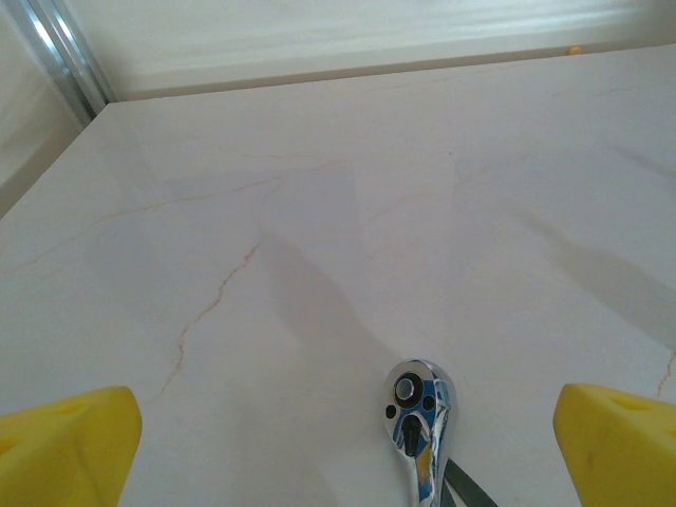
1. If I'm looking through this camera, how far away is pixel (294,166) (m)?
0.300 m
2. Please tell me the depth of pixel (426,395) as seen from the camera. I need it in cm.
14.9 cm
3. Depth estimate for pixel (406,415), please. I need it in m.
0.149 m
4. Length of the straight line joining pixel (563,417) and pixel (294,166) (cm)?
24.6 cm
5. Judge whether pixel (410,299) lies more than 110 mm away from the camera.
Yes
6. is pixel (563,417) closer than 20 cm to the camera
Yes
